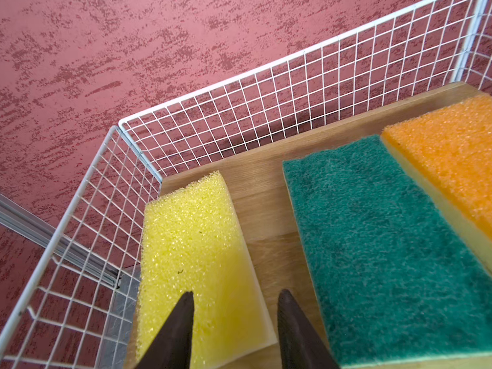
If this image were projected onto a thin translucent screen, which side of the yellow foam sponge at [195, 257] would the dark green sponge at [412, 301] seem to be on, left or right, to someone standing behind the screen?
left
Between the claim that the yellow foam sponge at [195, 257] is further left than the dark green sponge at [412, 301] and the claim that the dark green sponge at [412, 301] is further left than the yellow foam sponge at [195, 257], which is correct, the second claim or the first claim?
the first claim
